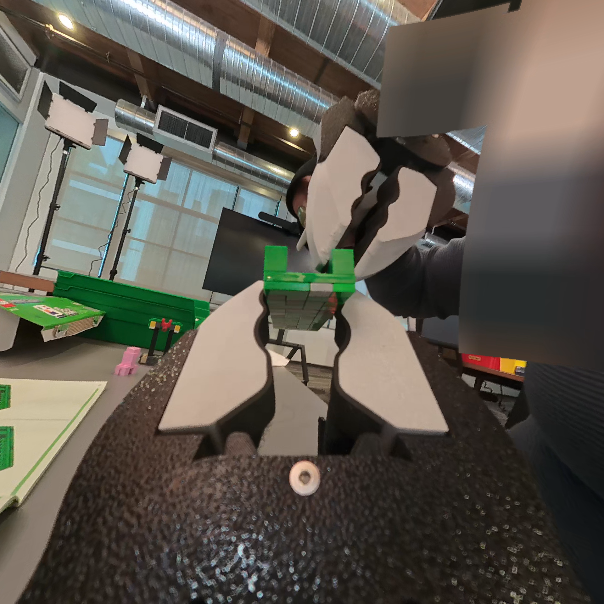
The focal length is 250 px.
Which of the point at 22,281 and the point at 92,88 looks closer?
the point at 22,281

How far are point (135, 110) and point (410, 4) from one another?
120.46 inches

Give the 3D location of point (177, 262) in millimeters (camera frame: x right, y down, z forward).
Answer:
(-1975, -627, 4022)

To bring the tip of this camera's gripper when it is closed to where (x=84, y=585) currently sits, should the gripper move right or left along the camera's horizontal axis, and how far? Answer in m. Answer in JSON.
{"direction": "left", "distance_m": 0.032}

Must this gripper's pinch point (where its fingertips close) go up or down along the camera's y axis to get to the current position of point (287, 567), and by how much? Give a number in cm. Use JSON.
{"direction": "down", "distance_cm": 5.0}

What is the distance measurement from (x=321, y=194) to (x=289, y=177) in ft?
13.33

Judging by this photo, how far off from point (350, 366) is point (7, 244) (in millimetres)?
4805

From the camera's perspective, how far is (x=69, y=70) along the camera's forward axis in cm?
317.2

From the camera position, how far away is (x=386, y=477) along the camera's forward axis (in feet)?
0.16

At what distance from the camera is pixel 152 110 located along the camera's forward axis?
135.21 inches

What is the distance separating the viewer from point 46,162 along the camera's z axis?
3.32 metres

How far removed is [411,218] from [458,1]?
4.13 inches

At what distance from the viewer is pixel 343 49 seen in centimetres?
188.8

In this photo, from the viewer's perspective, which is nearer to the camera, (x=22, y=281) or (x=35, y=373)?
(x=35, y=373)

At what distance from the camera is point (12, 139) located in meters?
3.04

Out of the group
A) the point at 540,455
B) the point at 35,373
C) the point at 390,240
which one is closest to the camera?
the point at 390,240

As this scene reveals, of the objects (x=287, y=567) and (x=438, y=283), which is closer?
(x=287, y=567)

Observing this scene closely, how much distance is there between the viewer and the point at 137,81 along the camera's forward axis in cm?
302.5

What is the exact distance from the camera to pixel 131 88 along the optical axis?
3.38m

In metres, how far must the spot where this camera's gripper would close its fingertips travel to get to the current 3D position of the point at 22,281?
0.92

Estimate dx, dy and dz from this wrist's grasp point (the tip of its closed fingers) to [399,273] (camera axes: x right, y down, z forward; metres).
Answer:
(0.130, -0.029, 0.197)

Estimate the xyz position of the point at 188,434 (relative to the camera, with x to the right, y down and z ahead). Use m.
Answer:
(-0.027, 0.032, 0.061)

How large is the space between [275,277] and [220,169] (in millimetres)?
4686

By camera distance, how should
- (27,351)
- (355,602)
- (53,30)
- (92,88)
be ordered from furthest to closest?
(92,88), (53,30), (27,351), (355,602)

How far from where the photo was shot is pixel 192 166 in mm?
4013

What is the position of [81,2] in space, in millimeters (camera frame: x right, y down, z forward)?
(-1605, -2187, 1848)

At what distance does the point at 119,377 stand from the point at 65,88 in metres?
2.12
